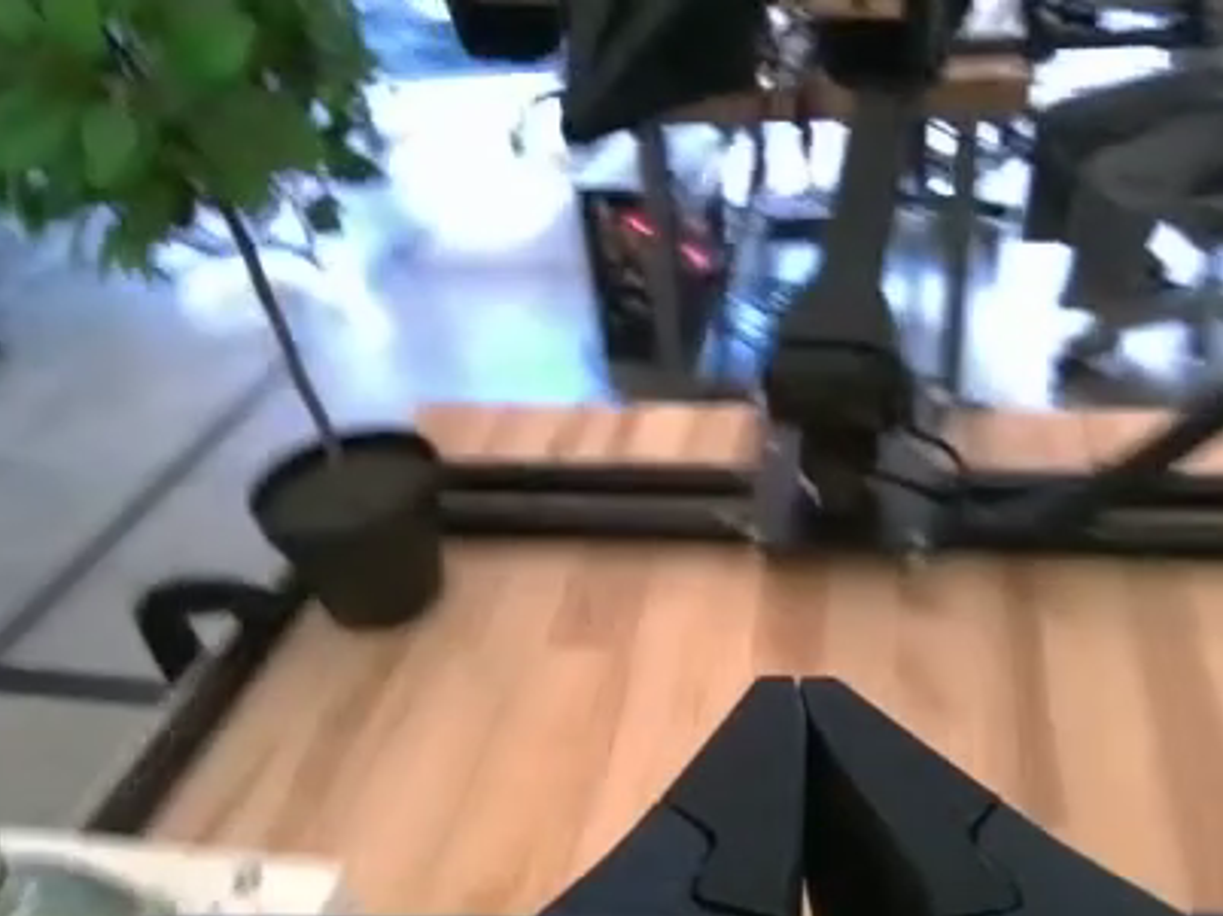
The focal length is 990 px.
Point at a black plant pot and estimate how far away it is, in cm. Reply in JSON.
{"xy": [345, 512], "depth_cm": 62.4}
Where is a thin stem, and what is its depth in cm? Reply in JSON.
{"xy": [235, 223], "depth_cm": 46.6}
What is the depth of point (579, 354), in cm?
291.6
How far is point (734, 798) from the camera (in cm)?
7.5
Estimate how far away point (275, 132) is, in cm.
43.4
